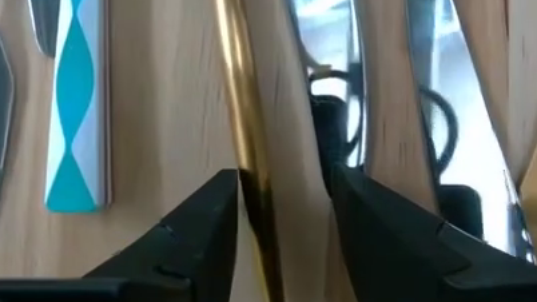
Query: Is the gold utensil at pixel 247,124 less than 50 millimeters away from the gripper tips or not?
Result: yes
